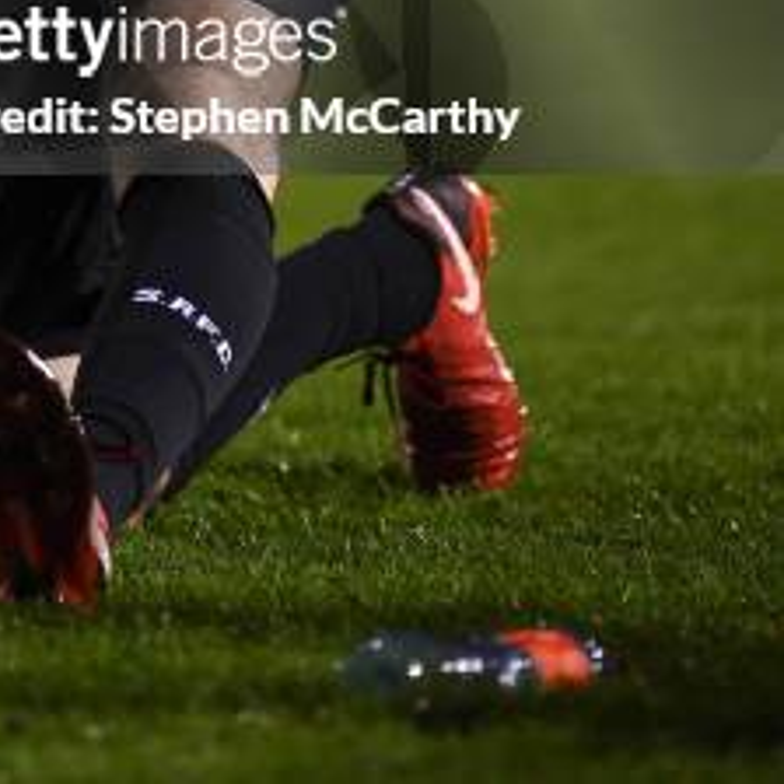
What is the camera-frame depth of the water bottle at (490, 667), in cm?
710.5
